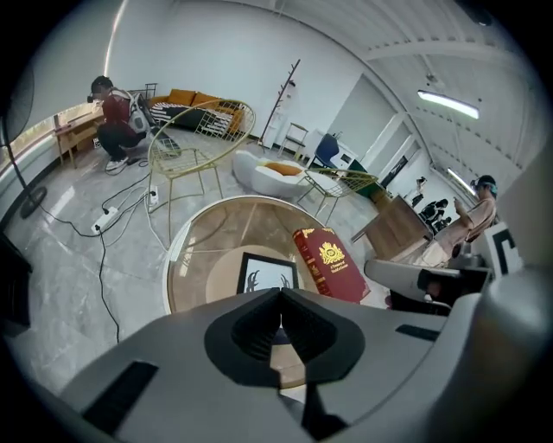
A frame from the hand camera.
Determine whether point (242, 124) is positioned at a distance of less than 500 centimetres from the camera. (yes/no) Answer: yes
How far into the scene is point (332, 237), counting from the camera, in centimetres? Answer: 44.7 centimetres
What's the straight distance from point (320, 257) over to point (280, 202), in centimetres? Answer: 28.3 centimetres
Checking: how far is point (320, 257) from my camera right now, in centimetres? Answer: 36.4 centimetres
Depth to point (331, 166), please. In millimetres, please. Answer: 1840 millimetres
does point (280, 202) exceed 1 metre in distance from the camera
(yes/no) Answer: no
